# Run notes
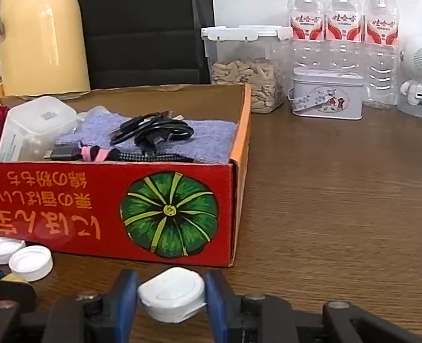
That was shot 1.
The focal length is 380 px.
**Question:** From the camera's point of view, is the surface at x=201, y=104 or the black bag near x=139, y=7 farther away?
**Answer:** The black bag near x=139, y=7

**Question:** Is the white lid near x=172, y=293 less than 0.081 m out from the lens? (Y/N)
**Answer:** N

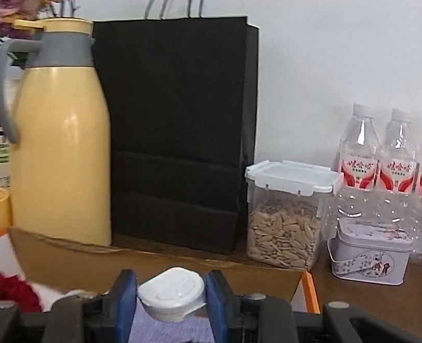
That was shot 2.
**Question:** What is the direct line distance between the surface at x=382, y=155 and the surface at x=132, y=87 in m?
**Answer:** 0.38 m

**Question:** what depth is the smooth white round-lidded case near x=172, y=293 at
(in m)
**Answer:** 0.13 m

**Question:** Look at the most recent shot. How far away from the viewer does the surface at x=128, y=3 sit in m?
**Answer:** 0.62 m

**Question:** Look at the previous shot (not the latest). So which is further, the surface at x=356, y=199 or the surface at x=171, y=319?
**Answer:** The surface at x=356, y=199

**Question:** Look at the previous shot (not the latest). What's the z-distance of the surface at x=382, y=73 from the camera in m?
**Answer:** 0.56 m

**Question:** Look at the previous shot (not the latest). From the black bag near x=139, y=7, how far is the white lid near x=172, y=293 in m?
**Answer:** 0.54 m

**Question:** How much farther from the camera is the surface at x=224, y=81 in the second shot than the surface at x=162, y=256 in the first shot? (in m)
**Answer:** 0.26 m

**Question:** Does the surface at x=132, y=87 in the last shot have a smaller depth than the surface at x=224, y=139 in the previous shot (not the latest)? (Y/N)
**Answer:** N

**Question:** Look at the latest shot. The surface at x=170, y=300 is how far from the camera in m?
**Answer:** 0.13 m

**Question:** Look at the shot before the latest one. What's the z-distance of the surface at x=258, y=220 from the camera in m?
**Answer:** 0.29 m

